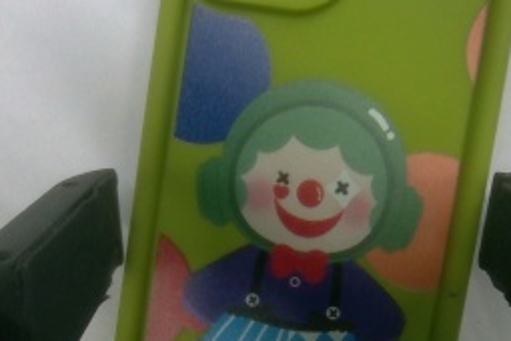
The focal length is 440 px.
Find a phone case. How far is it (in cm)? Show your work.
Location: (335, 29)
Opposite edges: (145, 135), (486, 182)
Apparent size = √((486 − 145)² + (182 − 135)²) = 344 px
Real size ≈ 6.8 cm
Depth = focal length × real size / apparent size = 440 × 6.8 / 344 = 8.7 cm
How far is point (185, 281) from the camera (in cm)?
9.8
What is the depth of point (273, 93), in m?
0.084
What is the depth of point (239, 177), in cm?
8.6
